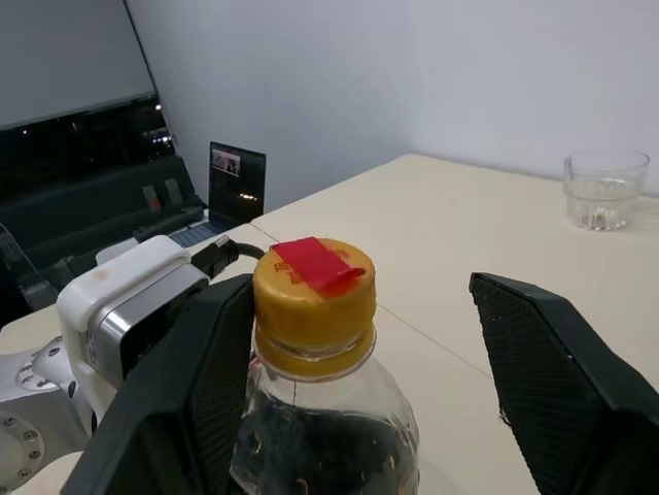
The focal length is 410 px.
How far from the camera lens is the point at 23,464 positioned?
0.18 m

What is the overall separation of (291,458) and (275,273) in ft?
0.16

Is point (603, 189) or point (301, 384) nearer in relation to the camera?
point (301, 384)

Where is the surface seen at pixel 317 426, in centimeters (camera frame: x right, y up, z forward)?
(-0.2, -4.4, 10.0)

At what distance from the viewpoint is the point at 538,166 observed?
2.039ft

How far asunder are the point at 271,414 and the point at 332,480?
0.89 inches

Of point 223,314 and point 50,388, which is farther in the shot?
point 50,388

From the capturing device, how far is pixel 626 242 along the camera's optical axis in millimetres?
440

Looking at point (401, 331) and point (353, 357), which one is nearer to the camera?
point (353, 357)

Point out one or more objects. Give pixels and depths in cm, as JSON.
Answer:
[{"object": "yellow cap", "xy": [311, 294], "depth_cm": 8.4}]

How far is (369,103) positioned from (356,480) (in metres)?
0.84

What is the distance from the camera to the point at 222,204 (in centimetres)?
96.1

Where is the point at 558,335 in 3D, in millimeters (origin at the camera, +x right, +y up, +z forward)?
(39, -15, 68)

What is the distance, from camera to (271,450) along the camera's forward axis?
0.346 ft

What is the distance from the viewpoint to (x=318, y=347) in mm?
89

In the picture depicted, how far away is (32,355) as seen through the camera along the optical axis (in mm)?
202

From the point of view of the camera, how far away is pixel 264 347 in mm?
93

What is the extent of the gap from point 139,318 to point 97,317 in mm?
13
